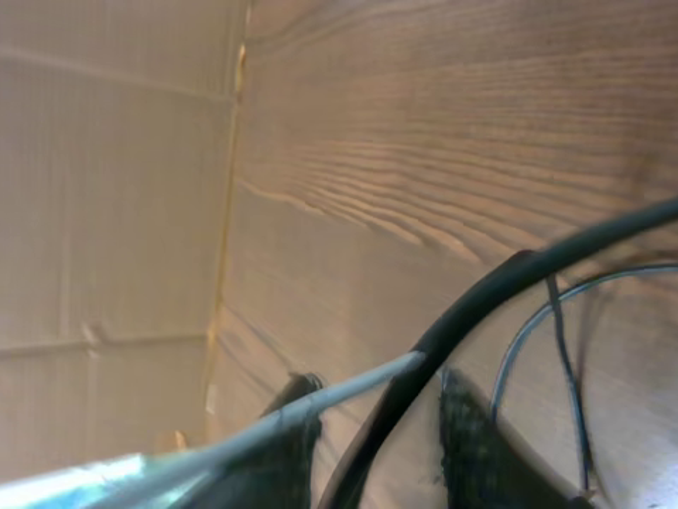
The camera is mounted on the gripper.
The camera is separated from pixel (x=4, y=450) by 26.5 inches.
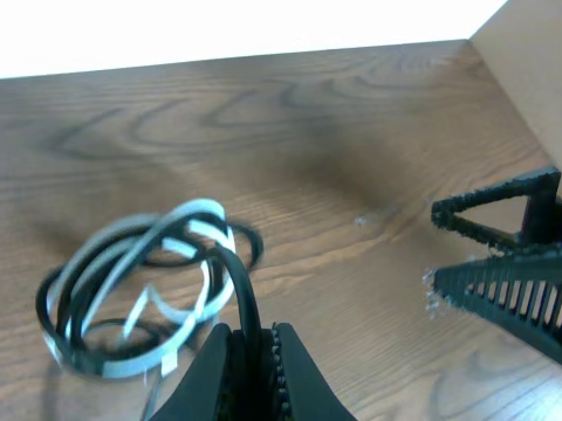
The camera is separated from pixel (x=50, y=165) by 16.1 inches.
